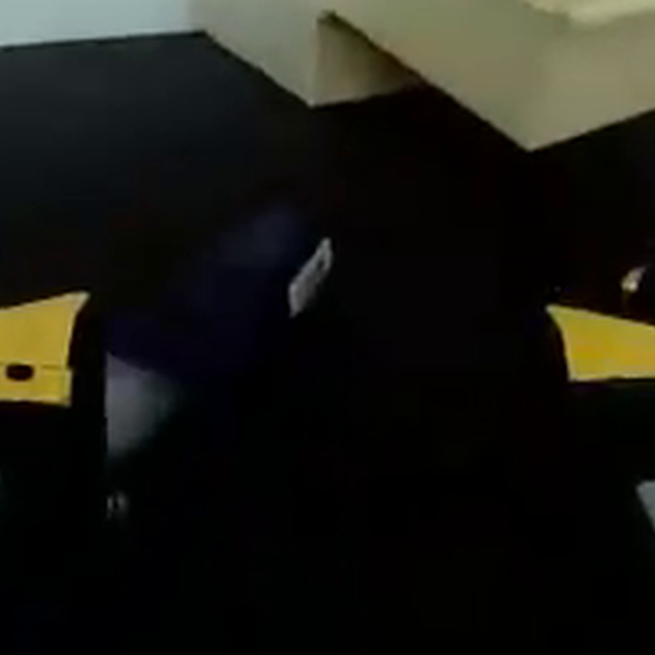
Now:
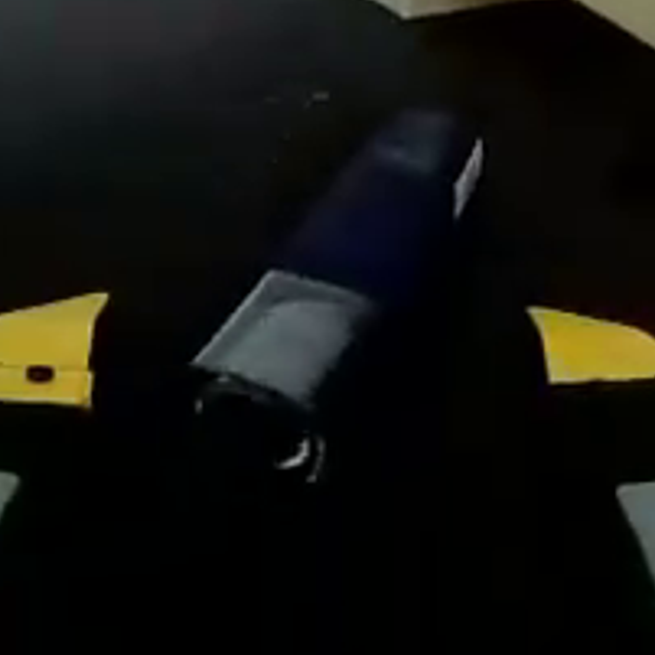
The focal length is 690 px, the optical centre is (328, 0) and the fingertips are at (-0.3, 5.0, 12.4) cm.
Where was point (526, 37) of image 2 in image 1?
[435, 121]
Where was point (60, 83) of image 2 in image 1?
out of view
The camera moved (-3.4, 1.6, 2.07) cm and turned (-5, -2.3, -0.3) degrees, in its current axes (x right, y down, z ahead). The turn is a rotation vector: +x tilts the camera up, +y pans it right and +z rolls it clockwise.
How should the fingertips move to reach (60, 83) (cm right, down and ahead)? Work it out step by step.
In image 1: out of view, so can't triangulate
Depth ≈ 27.8 cm
Right of the camera ≈ -11.5 cm
Down from the camera ≈ 3.5 cm
From the fingertips = (right, down, depth) − fingertips = (-11.5, 3.5, 27.8) − (-0.3, 5.0, 12.4) = (-11.2, -1.5, 15.4) cm
Between the fingers? no
